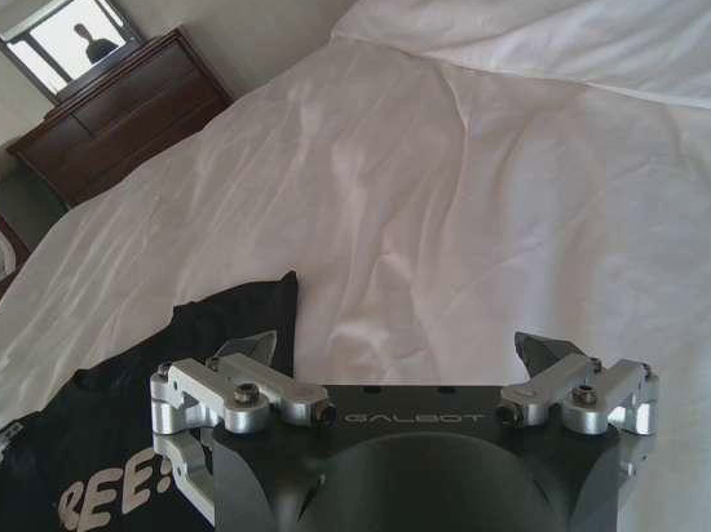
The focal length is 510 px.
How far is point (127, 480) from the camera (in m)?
0.468
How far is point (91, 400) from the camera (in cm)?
58.4
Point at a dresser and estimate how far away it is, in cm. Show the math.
Position in the image: (162, 93)
Edges: (41, 178), (205, 64)
Span in pixels = √((205 - 41)² + (178 - 64)²) = 200 px
True span ≈ 112.9 cm
Distance = focal length · true span / span in pixels = 510 · 112.9 / 200 = 287.9 cm
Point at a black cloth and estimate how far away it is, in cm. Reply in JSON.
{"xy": [82, 470], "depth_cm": 50.3}
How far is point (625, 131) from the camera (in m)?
0.474
